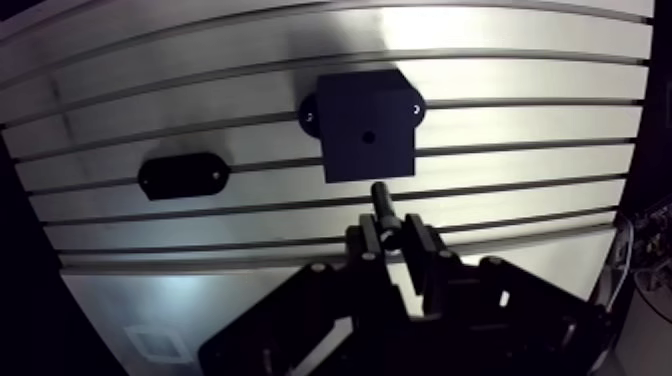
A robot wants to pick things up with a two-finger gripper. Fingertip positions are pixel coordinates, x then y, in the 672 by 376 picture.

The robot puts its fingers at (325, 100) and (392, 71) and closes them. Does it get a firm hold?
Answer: No

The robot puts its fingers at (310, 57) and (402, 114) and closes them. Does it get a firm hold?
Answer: No

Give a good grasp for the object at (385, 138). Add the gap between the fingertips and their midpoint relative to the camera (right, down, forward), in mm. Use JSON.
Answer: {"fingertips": [[310, 99], [416, 85]], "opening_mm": 89, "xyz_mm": [34, -82, 305]}

